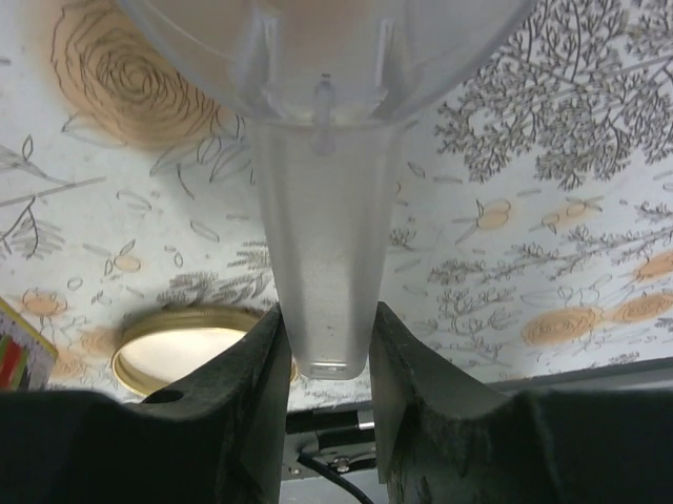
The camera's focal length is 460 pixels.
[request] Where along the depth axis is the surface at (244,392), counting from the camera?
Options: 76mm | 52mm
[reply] 76mm
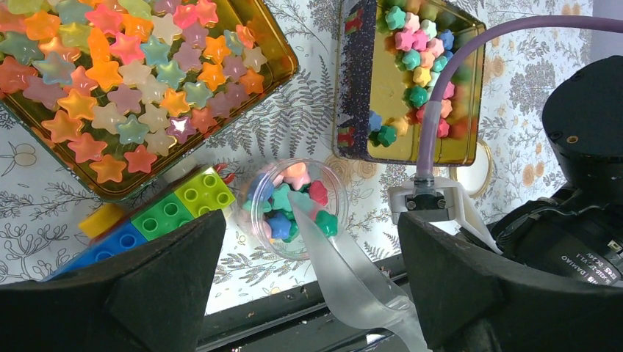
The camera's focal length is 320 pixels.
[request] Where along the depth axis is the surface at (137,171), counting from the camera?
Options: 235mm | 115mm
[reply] 235mm
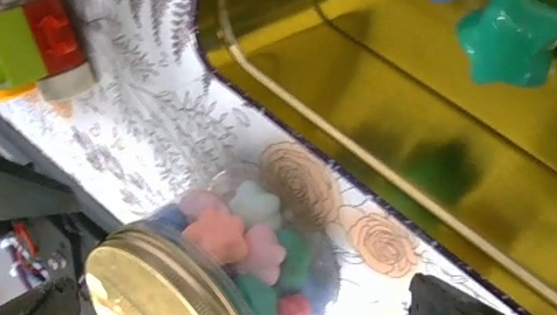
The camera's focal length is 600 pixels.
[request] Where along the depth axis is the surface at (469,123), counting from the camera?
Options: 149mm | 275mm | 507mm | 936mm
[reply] 149mm
